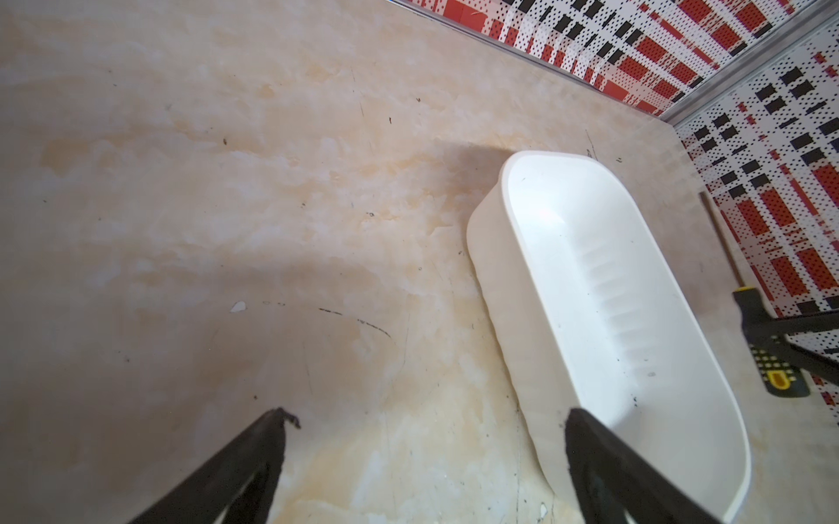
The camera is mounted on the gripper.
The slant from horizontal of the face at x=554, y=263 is 1°.
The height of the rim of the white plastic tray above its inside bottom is 6.3 centimetres.
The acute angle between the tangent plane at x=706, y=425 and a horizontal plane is 79°.
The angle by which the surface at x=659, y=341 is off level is 81°.
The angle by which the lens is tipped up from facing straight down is 35°.
